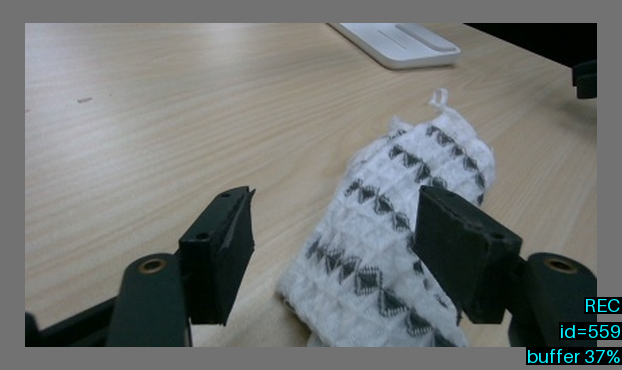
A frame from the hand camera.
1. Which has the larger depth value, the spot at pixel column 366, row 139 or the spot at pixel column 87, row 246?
The spot at pixel column 366, row 139.
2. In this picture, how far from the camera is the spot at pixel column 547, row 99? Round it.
36 centimeters.
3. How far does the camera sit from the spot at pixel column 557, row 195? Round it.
23 centimeters.
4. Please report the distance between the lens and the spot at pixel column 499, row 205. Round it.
20 centimeters.
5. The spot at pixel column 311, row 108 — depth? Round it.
25 centimeters.
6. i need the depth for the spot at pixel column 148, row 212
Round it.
15 centimeters.
